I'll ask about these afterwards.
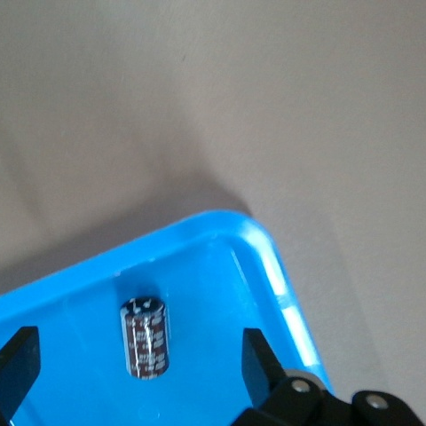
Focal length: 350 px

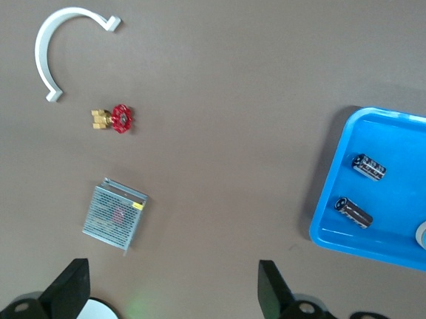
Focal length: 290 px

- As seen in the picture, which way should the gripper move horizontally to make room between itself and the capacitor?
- left
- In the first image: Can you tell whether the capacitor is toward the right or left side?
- left
